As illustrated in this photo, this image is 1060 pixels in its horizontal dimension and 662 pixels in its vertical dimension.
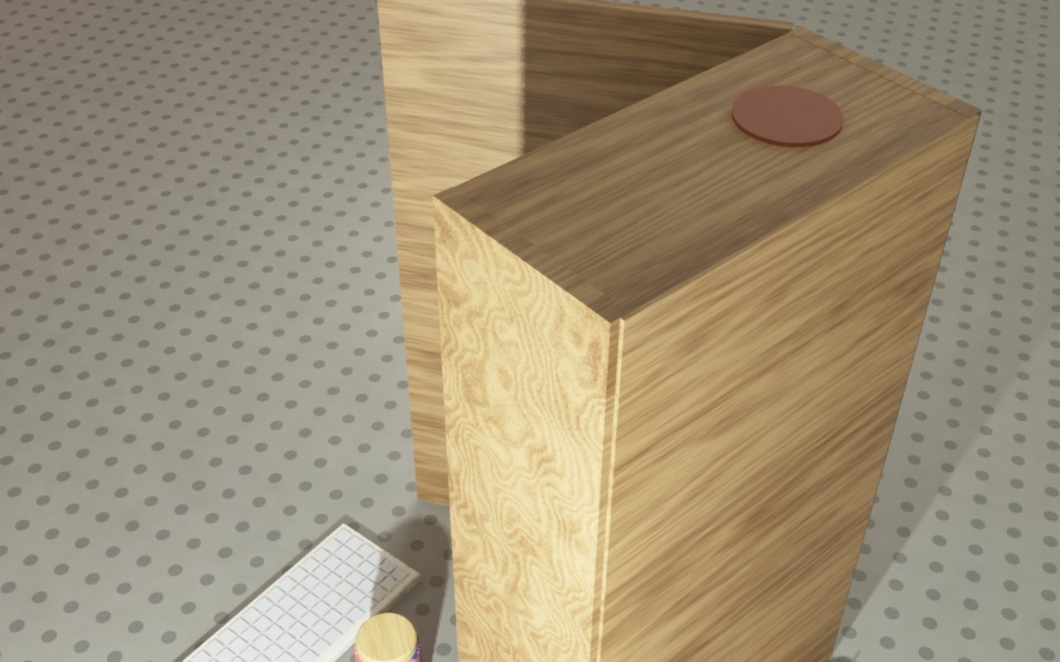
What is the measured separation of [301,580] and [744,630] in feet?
1.851

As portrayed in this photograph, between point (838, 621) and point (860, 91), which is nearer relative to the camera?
point (860, 91)

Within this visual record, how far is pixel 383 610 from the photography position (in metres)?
1.472

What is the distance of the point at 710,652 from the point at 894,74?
0.550 m

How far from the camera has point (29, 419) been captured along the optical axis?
5.657ft

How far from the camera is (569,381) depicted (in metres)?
0.846

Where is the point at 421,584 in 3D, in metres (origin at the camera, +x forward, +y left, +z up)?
(1.513, 0.132, -0.308)

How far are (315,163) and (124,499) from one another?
80.4 centimetres

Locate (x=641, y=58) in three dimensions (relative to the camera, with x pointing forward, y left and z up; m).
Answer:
(1.130, -0.101, 0.247)

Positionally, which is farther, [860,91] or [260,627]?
[260,627]

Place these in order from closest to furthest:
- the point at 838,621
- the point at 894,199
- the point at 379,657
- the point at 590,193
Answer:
the point at 590,193, the point at 894,199, the point at 379,657, the point at 838,621

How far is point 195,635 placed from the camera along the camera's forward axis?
145.6cm

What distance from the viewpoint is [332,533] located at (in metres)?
1.555

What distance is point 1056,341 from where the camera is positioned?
1859 mm

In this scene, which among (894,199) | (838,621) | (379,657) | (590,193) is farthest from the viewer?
(838,621)

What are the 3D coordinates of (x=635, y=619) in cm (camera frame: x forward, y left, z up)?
(102.1, -8.6, -23.6)

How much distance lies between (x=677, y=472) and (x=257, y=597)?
2.383 ft

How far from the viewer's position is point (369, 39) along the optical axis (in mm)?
2567

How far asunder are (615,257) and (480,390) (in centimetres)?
18.3

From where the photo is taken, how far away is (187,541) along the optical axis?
5.123ft

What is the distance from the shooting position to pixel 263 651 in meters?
1.422

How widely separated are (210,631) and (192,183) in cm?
95.5

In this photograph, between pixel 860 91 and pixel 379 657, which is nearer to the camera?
pixel 860 91
